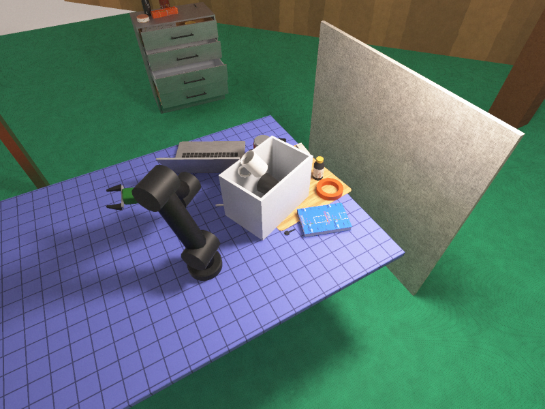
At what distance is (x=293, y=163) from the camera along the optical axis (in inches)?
52.57

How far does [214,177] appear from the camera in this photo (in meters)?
1.50

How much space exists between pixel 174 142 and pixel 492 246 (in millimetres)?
2336

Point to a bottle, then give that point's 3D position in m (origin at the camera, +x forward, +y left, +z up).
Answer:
(318, 169), at (1.428, -0.198, 0.151)

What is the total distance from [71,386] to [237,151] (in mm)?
1086

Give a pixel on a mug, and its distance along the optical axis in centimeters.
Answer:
(253,165), 120.7 centimeters

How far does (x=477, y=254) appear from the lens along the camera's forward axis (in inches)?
76.63

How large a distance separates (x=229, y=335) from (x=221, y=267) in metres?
0.24

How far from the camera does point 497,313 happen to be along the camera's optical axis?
170.9 cm

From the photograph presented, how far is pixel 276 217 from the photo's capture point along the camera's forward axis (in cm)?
125.7

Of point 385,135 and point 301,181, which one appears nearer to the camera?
point 301,181

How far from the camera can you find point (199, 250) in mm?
1062

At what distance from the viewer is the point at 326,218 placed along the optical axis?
1302mm

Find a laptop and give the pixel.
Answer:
[205,151]

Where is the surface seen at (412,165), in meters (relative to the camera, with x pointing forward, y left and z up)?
(1.430, -0.603, 0.169)

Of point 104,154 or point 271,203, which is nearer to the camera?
point 271,203

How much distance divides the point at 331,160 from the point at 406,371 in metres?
1.16

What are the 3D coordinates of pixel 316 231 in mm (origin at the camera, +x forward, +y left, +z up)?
(1260, -167, -102)

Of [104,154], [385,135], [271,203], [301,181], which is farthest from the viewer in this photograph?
[104,154]

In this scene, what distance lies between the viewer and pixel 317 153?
2108mm
